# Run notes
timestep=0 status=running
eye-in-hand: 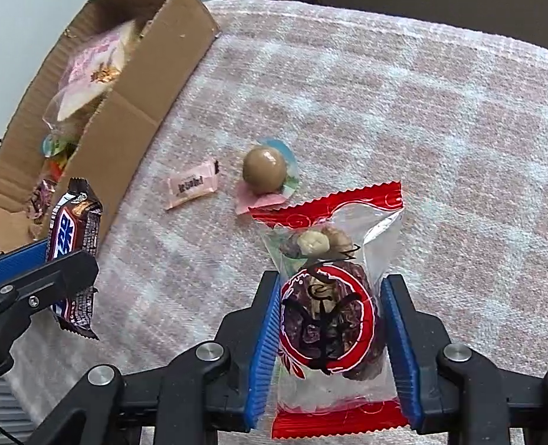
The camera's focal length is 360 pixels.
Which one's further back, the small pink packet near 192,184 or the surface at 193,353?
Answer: small pink packet near 192,184
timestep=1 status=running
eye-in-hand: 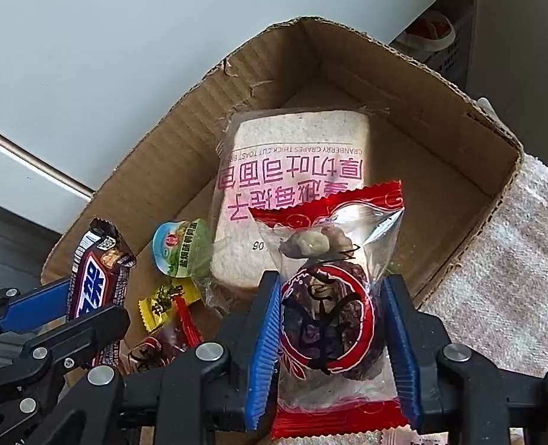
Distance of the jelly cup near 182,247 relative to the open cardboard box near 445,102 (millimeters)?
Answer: 171
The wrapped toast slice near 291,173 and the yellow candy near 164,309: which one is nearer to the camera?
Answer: wrapped toast slice
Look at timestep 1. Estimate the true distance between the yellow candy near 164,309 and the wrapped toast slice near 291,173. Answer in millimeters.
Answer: 119
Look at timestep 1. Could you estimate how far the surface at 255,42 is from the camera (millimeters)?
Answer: 207
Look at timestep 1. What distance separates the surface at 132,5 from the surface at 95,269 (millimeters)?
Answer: 163
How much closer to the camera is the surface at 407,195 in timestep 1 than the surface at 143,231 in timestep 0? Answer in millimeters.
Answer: 54
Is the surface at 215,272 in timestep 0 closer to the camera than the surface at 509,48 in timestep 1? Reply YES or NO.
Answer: YES
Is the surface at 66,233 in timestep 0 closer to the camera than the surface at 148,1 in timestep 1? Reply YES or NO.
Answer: YES
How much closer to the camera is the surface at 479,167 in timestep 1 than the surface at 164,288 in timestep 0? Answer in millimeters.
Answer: 65
